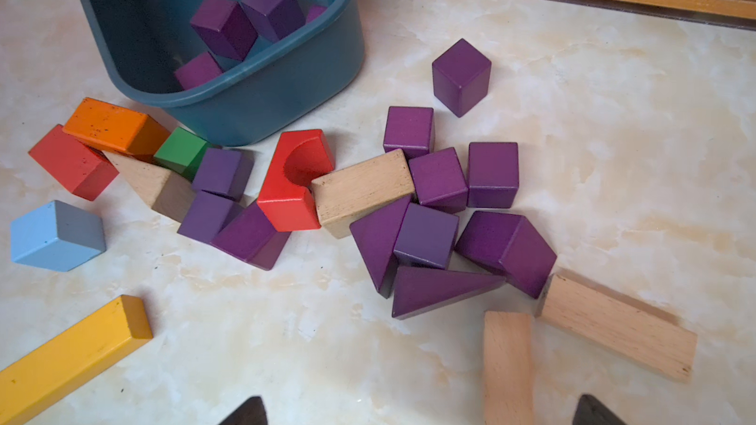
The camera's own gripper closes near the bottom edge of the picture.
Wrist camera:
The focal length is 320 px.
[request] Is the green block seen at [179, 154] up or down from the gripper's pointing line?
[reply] up
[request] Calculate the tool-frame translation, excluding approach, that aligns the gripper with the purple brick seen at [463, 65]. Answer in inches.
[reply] 1.2 in right, 3.4 in up
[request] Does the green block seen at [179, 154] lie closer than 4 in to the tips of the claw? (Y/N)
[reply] N
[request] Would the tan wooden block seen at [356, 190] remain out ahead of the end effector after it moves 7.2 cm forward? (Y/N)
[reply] Y
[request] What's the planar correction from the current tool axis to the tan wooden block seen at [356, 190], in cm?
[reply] 3.8 cm left, 2.5 cm up
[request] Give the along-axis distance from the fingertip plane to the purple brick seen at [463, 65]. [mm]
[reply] 176 mm
